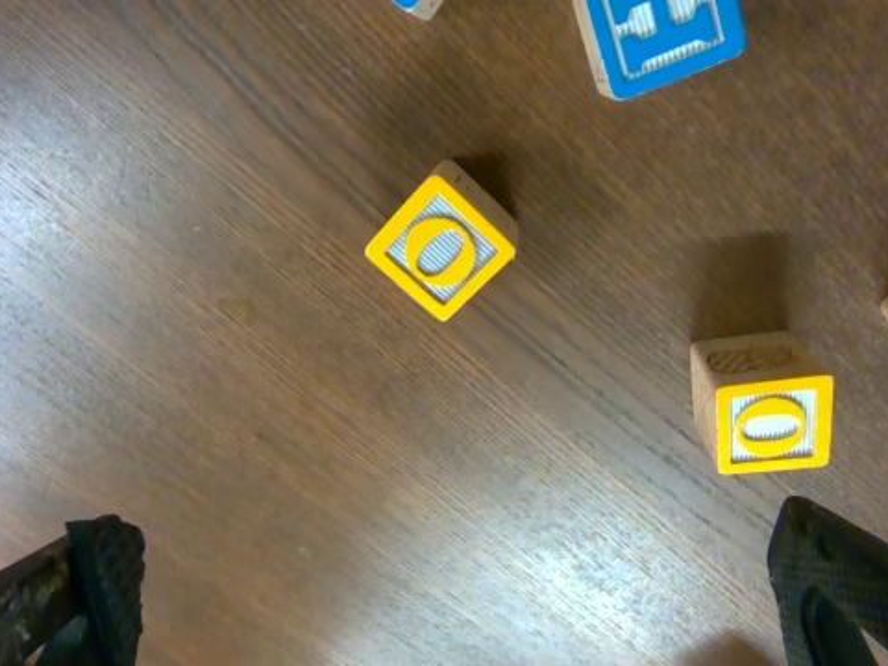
Input: Gripper-to-yellow-faced cube @ (443, 246) alignment offset, please.
Output: right by 0.002 m / up by 0.022 m
Input: Given the gripper's current pointing direction, how far ahead of the fingertips is the yellow-faced cube @ (443, 246)?
Output: about 0.085 m
